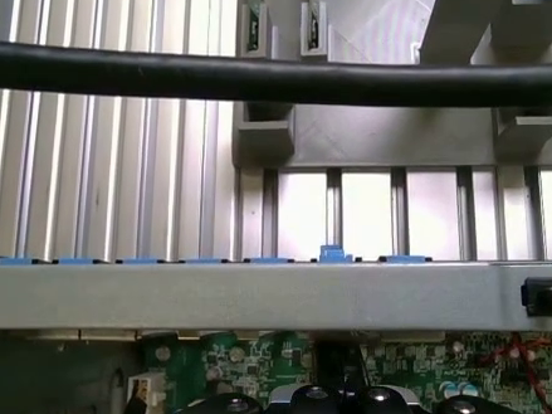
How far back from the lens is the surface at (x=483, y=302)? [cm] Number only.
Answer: 11.7
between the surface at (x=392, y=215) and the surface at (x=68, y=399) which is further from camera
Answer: surface at (x=392, y=215)
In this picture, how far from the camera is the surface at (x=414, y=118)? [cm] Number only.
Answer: 30.2
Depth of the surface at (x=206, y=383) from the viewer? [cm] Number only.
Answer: 26.9
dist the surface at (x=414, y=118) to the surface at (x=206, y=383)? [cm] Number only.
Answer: 19.7
